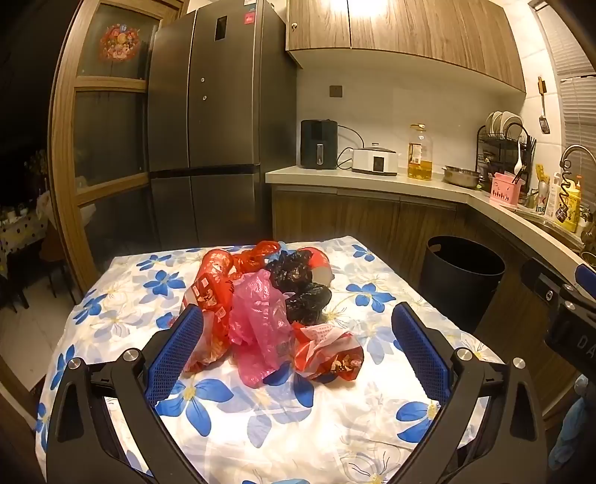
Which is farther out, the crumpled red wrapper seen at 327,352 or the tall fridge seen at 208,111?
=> tall fridge
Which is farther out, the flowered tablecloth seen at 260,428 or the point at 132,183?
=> point at 132,183
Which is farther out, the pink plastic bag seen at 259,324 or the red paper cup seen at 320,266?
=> red paper cup
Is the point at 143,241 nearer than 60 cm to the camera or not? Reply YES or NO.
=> NO
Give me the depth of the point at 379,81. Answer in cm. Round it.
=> 118
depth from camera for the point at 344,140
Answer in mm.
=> 1392
